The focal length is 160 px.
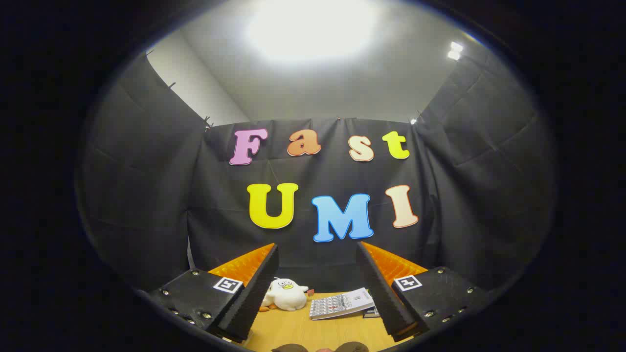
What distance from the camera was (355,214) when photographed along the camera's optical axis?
0.903 meters

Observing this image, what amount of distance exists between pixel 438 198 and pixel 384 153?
1.704 ft

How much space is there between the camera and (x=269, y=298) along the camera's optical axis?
438 mm

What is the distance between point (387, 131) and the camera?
1.133 m

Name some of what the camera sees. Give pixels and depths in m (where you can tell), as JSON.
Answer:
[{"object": "booklet", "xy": [342, 303]}, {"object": "plush duck", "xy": [286, 295], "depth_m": 0.466}]

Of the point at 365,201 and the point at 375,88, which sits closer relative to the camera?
the point at 365,201

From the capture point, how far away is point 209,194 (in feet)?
3.131

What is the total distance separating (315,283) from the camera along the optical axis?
0.746m

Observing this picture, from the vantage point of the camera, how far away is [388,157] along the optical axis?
103.6 centimetres

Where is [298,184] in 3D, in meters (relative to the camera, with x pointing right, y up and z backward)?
(-0.119, -0.013, -0.999)

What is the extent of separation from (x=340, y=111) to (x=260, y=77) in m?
1.329

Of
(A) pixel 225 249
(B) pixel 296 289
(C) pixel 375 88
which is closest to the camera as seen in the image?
(B) pixel 296 289

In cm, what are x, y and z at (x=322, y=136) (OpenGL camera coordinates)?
(3.9, 37.8, -111.7)

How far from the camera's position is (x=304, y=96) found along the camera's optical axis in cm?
198.3

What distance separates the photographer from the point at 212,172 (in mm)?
1026

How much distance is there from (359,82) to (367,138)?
4.312 ft

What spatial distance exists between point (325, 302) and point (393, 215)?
2.233 ft

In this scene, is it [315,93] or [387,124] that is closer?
[387,124]
